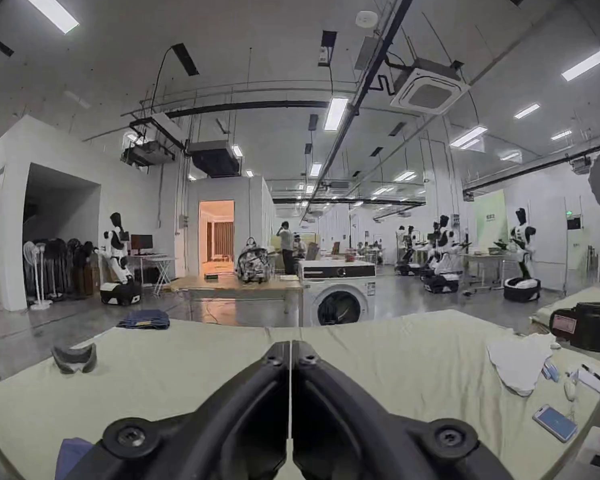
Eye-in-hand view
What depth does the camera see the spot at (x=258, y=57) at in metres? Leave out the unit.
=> 4.07
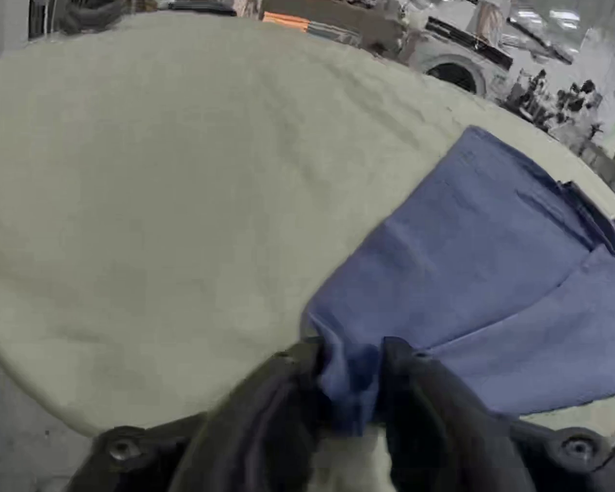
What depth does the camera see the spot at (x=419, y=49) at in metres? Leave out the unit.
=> 1.14
